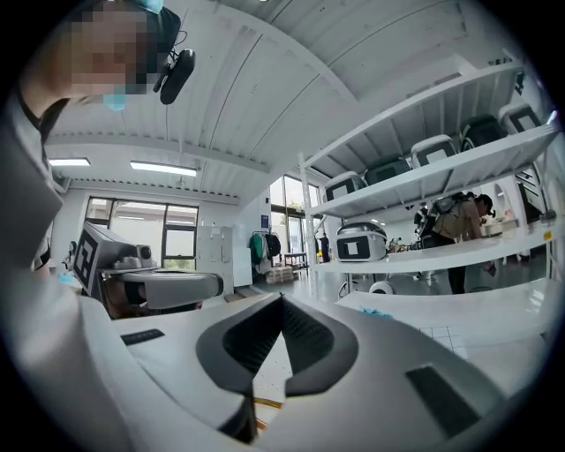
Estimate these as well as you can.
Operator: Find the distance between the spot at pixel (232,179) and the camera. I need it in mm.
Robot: Roughly 2904 mm
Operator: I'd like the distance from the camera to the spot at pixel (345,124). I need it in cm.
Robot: Roughly 134.3 cm
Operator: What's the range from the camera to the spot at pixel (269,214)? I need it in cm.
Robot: Roughly 426.3 cm
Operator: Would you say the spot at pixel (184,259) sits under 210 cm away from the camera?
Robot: No
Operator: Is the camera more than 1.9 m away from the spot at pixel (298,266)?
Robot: Yes
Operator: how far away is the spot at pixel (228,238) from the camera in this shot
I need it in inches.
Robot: Roughly 129.6 in
